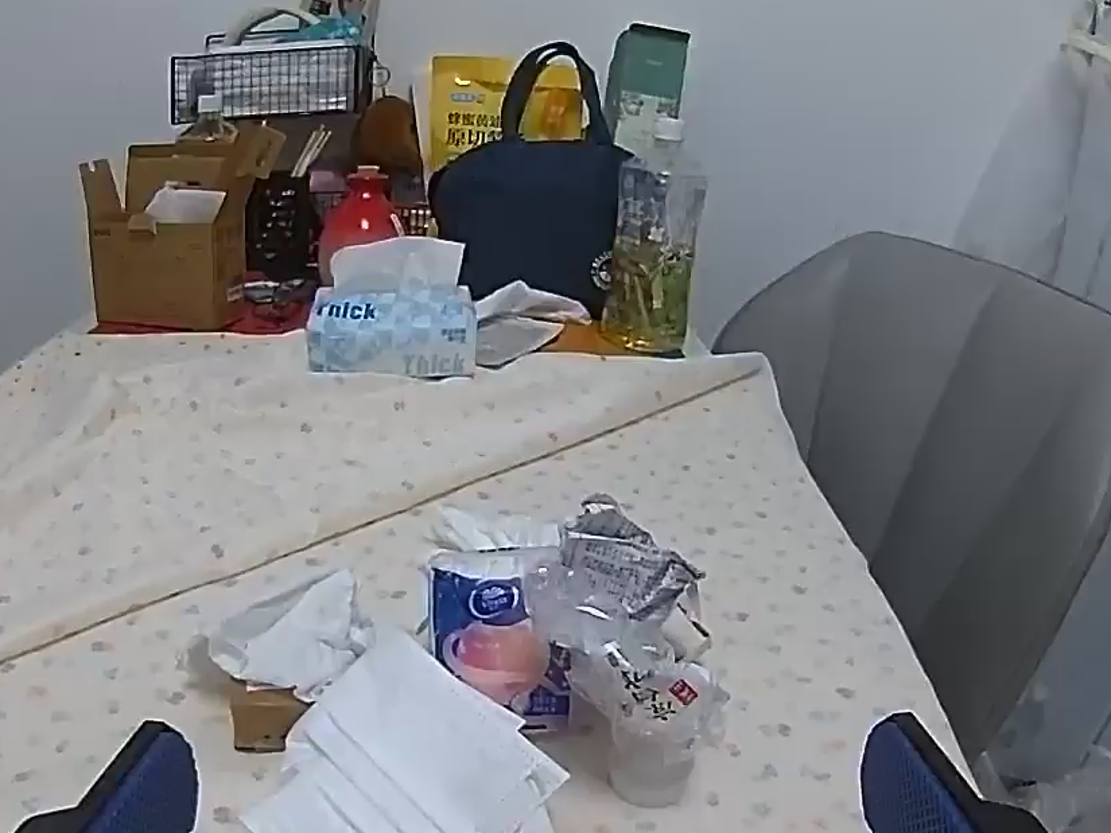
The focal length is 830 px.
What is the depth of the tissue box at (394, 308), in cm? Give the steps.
Real size ≈ 13.1 cm
Endpoints: (313, 308), (474, 308)
Size in the image = 474 - 313 = 161 px
Distance = focal length × real size / size in the image = 830 × 13.1 / 161 = 67.5 cm
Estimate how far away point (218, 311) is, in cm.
75.8
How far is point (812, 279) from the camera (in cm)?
83.6
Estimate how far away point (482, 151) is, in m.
0.825
